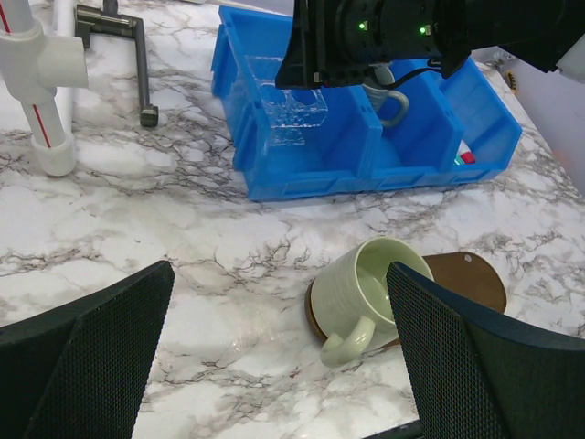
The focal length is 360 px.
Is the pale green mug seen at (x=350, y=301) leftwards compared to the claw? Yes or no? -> no
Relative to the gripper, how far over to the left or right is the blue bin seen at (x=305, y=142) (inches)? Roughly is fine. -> It's 1 in to the right.
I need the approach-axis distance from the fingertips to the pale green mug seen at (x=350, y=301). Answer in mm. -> About 74 mm along the axis.
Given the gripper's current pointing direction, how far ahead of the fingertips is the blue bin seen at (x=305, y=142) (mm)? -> Around 362 mm to go.
